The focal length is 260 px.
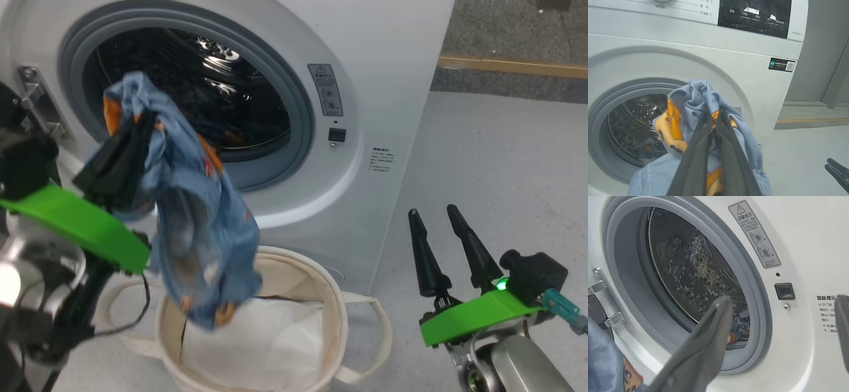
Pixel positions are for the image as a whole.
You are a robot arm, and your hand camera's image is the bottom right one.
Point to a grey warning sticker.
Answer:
(754, 235)

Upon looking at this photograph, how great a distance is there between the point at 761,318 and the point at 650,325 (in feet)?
0.923

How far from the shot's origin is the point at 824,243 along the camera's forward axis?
22.6 cm

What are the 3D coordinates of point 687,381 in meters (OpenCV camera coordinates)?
(-0.008, 0.024, 0.079)

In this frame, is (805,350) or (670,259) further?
(670,259)

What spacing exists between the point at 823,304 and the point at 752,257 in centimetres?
10.3

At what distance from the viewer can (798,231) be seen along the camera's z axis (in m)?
0.237

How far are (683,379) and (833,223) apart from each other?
7.59 inches

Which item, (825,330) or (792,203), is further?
(825,330)

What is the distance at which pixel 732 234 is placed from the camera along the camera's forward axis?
0.312 meters

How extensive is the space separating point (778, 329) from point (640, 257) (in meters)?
0.331

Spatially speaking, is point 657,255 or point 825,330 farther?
point 657,255

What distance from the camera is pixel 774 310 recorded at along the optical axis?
33.7 cm

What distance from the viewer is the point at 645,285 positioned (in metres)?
0.568

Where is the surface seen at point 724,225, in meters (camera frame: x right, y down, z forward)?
(0.007, -0.083, 0.313)

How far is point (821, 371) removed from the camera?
31.5cm

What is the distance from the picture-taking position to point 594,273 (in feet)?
1.874

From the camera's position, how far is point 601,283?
0.564 metres
